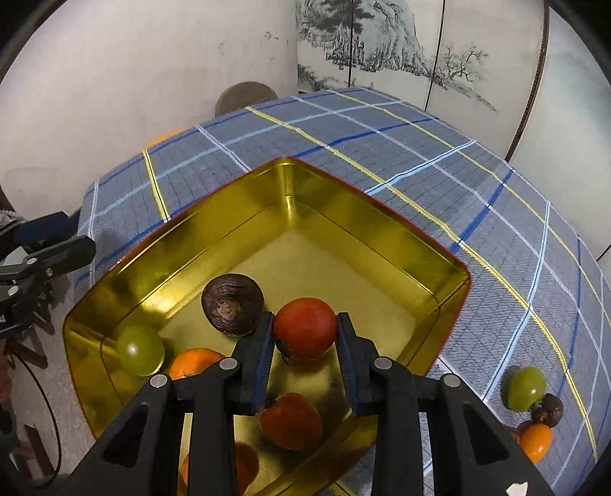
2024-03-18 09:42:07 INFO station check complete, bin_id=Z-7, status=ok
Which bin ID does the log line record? Z-7
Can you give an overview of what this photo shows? A black gripper reaches into a shiny gold tray on a table with a blue checked cloth, with a round red fruit like a tomato between its fingers. Other fruits in dark brown, green and orange lie in the tray, and a few more sit on the cloth to the right. Behind the table are a pale wall and panels with a landscape painting.
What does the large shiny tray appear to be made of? It appears to be made of gold-coloured metal.
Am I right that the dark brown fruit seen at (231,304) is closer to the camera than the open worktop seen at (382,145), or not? yes
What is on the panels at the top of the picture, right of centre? It is an ink-style landscape painting with cliffs and trees.
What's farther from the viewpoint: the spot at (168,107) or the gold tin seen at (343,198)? the spot at (168,107)
